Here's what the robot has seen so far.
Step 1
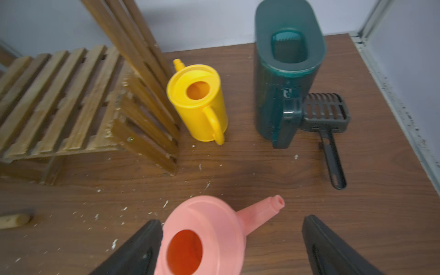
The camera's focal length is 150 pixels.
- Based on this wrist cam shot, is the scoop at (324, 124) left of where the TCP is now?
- nope
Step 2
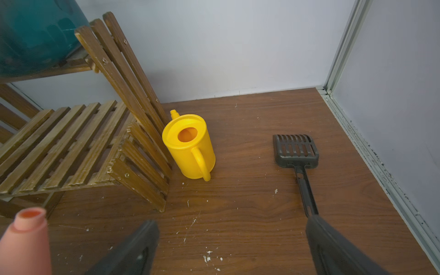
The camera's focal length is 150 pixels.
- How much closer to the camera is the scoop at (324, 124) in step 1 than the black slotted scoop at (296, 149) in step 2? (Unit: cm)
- 5.5 centimetres
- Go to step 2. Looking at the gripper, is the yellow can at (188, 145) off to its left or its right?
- left
